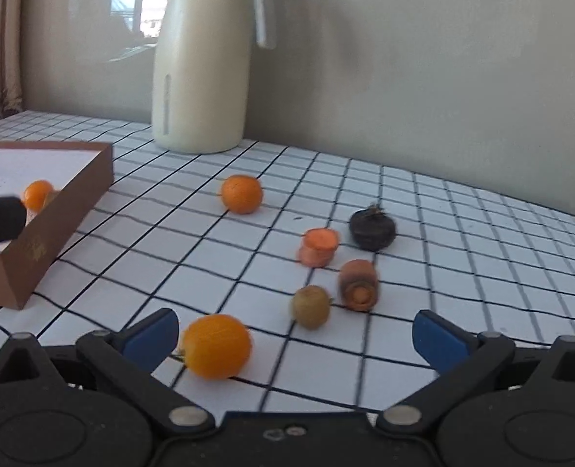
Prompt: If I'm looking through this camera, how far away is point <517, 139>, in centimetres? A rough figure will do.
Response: 46 centimetres.

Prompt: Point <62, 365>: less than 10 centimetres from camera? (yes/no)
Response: Yes.

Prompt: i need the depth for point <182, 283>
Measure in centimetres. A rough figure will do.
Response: 25 centimetres.

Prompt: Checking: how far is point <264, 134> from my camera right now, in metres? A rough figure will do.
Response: 0.57 metres.

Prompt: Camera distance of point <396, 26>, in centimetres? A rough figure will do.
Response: 44 centimetres.

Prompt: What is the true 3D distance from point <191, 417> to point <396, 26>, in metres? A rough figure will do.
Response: 0.54 metres.

